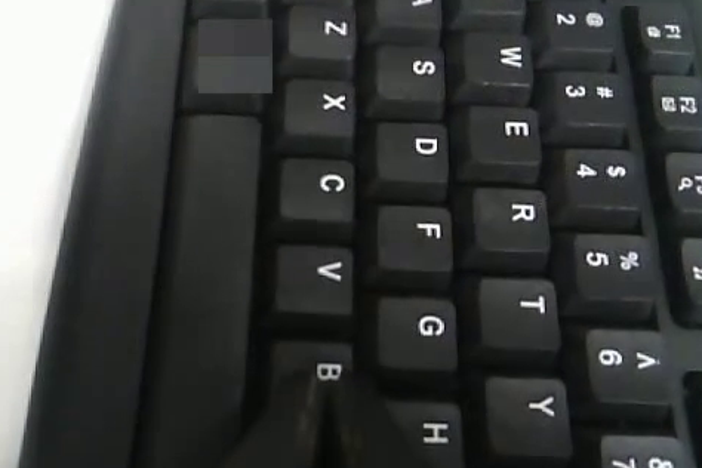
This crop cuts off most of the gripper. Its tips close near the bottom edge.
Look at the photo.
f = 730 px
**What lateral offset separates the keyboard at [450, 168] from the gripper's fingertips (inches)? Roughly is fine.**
Estimate: 1in to the right.

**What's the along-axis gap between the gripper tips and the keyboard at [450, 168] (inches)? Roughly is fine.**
Close to 2in.

